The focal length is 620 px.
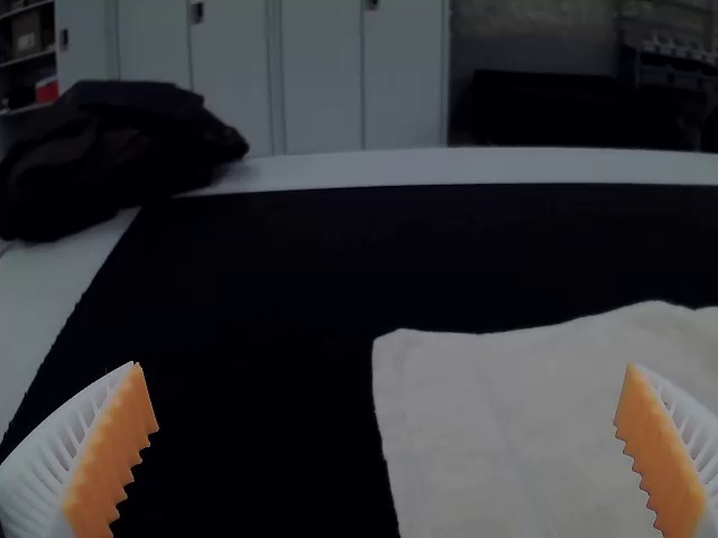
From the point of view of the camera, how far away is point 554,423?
409 mm

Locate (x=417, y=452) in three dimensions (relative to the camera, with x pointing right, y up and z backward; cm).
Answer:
(1.7, -11.2, -38.9)

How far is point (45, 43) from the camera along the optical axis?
121.38 inches

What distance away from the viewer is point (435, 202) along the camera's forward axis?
816 millimetres

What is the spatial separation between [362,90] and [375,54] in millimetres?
230

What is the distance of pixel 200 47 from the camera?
126.60 inches

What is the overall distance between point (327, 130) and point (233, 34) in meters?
0.829

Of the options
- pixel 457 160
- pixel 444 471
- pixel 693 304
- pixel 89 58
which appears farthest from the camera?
pixel 89 58

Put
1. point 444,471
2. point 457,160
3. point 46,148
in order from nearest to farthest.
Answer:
point 444,471
point 46,148
point 457,160

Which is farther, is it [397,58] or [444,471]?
[397,58]

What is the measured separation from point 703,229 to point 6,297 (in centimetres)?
89.6

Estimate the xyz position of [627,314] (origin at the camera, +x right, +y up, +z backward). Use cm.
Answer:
(22.0, -3.2, -53.9)

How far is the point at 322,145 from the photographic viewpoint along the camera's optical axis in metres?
3.594

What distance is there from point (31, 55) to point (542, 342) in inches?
152.92

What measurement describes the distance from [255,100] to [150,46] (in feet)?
2.474

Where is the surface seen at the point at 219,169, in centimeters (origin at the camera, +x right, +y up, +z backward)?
(-29.4, 18.8, -100.7)

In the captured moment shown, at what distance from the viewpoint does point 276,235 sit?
71.2 centimetres

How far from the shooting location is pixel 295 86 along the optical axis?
3408 millimetres

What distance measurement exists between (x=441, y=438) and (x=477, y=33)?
384.2 centimetres

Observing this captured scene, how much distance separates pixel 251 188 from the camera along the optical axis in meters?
0.903

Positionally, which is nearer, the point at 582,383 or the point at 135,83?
the point at 582,383

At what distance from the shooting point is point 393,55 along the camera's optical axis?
3377mm

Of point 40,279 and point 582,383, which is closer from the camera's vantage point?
point 582,383
